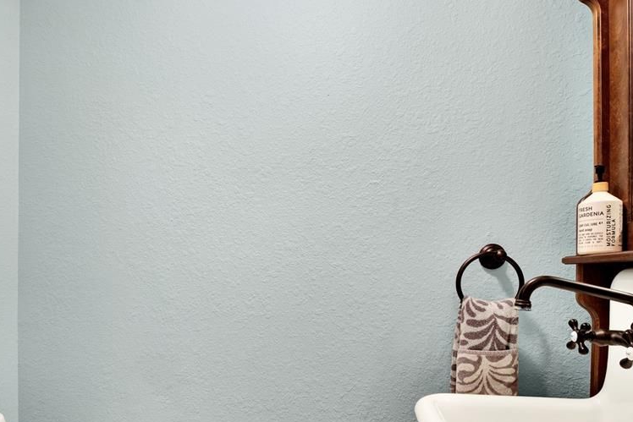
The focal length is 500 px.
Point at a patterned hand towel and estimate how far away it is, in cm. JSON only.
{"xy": [486, 348], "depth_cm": 127.3}
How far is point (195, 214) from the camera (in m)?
1.546
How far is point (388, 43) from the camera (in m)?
1.432
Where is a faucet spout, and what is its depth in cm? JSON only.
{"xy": [588, 290], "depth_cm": 87.9}
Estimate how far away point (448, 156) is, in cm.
140.3
